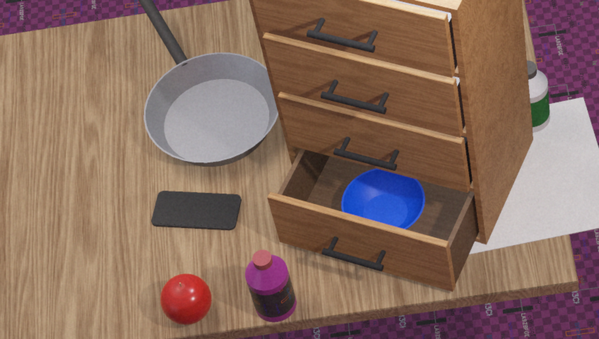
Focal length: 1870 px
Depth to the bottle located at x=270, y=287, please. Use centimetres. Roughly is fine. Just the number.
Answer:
290
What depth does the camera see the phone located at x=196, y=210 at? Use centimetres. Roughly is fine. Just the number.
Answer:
313
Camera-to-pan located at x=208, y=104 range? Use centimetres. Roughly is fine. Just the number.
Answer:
326
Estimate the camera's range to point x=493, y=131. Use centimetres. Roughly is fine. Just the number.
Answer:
287
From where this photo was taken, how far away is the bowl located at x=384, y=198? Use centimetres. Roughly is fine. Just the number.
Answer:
307
